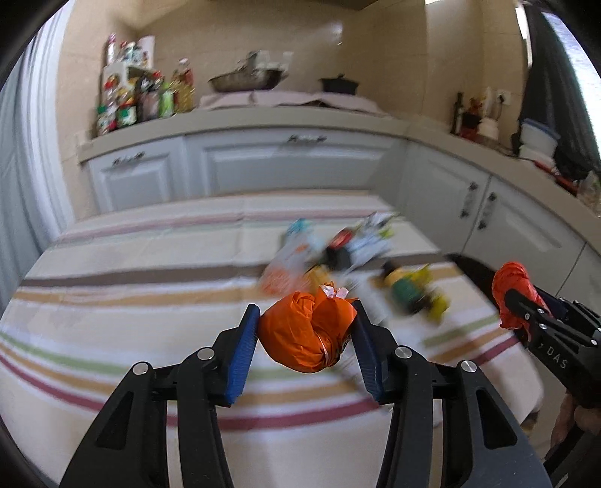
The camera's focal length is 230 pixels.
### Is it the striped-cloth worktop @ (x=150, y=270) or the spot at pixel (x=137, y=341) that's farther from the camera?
striped-cloth worktop @ (x=150, y=270)

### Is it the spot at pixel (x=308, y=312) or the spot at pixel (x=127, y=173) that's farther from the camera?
spot at pixel (x=127, y=173)

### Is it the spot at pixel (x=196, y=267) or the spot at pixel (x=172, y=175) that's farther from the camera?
spot at pixel (x=172, y=175)

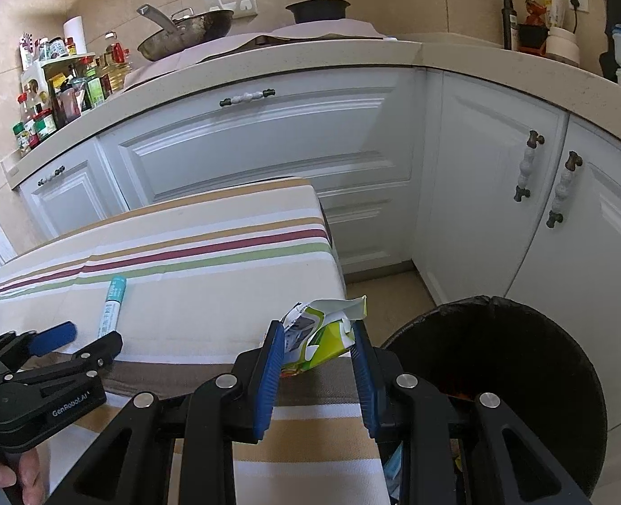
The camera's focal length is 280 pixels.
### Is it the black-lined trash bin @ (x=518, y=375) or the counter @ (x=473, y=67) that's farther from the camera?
counter

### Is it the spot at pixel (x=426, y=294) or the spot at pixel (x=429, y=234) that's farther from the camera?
spot at pixel (x=426, y=294)

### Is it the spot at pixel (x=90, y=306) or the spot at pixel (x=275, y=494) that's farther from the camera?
spot at pixel (x=90, y=306)

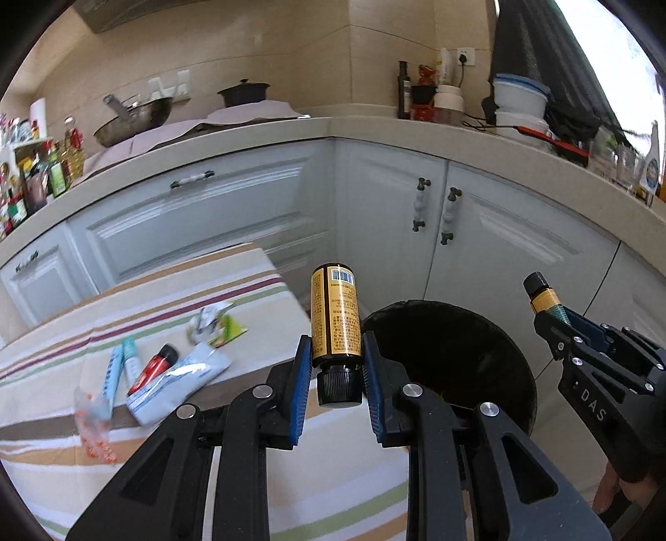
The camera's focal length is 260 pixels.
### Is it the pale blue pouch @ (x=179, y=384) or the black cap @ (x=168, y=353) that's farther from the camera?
black cap

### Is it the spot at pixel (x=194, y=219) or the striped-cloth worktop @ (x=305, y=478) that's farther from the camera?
spot at pixel (x=194, y=219)

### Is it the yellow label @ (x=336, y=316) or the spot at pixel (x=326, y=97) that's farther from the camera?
spot at pixel (x=326, y=97)

